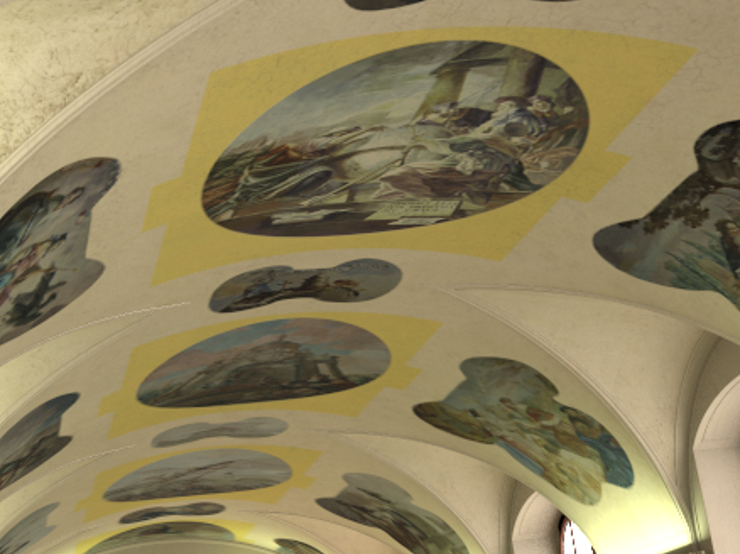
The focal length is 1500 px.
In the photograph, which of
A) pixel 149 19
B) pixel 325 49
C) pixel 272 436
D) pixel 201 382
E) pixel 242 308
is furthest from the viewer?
pixel 272 436

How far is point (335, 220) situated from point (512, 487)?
41.8 feet

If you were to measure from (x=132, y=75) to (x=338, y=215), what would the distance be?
551 cm

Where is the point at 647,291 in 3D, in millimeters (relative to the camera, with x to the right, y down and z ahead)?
(3225, 181, 17835)

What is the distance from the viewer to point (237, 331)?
66.4 ft

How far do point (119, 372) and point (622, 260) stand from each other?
6.99 meters

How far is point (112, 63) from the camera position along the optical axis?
36.4 feet

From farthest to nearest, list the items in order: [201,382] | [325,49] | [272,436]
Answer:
1. [272,436]
2. [201,382]
3. [325,49]

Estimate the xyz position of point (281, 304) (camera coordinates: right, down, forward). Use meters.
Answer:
(-1.15, 0.36, 19.45)

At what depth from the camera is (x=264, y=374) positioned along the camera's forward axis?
2274cm

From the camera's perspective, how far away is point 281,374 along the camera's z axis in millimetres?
22850

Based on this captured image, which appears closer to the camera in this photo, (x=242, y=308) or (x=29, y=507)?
(x=242, y=308)

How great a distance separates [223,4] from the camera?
11045mm

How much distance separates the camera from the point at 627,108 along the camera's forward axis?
14316 millimetres

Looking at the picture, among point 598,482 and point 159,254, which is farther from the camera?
point 598,482

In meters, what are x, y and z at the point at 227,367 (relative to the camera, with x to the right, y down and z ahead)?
(-2.11, 1.33, 21.98)

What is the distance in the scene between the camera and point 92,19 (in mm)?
10598

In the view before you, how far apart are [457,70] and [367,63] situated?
36.4 inches

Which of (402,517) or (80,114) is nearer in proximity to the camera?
(80,114)

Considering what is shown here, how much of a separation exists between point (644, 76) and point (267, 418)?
43.2 feet

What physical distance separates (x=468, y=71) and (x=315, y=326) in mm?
7635

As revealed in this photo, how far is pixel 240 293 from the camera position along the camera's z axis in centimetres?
1857

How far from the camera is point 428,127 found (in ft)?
48.1
